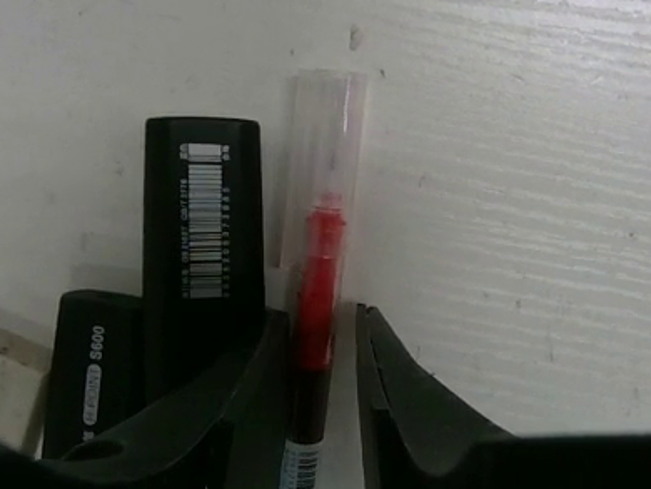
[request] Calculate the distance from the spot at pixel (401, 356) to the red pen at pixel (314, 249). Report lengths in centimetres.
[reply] 4.2 cm
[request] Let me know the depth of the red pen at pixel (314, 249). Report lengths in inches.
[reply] 5.7 in
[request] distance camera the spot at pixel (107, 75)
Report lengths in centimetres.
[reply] 14.9 cm
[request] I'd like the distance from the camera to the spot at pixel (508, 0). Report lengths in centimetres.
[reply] 13.6 cm
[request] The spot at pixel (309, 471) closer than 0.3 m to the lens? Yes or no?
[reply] yes
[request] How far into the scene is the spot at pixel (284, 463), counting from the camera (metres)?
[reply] 0.152 m
